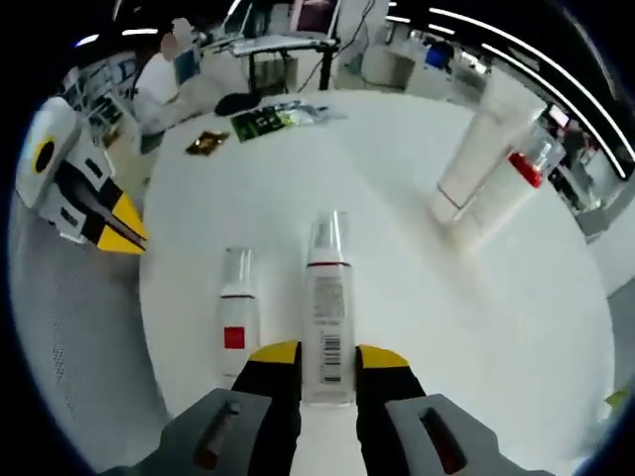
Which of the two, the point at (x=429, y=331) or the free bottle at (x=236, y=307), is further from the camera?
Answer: the point at (x=429, y=331)
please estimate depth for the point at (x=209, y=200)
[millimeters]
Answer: 207 millimeters
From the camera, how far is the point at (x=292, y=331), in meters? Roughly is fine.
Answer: 0.15 meters
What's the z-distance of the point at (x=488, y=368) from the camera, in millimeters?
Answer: 144 millimeters
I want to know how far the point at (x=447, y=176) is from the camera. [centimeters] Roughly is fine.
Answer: 19 centimeters
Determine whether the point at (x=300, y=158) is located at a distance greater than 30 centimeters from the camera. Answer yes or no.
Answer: no
